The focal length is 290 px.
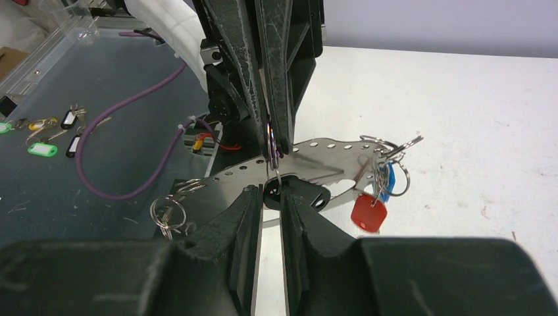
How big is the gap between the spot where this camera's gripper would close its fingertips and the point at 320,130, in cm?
35.5

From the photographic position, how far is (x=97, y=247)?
0.034 m

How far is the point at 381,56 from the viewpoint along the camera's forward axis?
595 millimetres

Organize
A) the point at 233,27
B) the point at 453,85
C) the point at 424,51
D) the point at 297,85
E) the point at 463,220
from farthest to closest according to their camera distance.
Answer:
the point at 424,51 > the point at 453,85 > the point at 463,220 > the point at 297,85 > the point at 233,27

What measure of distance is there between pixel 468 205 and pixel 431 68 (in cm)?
30.1

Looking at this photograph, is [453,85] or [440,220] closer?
[440,220]

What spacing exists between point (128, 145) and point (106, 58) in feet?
0.900

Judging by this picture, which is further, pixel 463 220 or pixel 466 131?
pixel 466 131

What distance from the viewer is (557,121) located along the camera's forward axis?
479 millimetres

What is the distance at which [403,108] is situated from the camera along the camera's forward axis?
1.673 feet

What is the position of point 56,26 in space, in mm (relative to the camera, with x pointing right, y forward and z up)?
(-506, 649, 303)

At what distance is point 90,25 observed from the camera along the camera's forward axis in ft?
2.209

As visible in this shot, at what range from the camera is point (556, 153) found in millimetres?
444

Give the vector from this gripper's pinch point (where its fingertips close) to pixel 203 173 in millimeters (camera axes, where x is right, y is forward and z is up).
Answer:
(-111, 296, -7)

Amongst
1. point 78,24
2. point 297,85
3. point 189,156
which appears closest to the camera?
point 297,85

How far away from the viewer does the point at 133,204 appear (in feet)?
1.380

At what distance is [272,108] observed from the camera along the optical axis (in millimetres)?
123

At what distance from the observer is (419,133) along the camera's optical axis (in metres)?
0.476

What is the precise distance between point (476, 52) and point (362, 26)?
0.255 meters

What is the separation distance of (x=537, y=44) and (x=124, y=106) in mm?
831

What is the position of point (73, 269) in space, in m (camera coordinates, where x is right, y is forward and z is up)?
(-0.023, 0.032, -0.013)

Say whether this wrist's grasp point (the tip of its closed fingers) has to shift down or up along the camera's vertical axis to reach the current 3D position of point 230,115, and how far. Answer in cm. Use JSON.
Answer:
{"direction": "up", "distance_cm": 7.3}

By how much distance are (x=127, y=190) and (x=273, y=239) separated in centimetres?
23.8

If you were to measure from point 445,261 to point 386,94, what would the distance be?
548mm

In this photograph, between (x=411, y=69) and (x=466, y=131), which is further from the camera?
(x=411, y=69)

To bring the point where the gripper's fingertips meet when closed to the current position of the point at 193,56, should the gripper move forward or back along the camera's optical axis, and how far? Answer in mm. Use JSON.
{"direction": "forward", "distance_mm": 232}

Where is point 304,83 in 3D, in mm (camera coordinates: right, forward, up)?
(16, 161, 41)
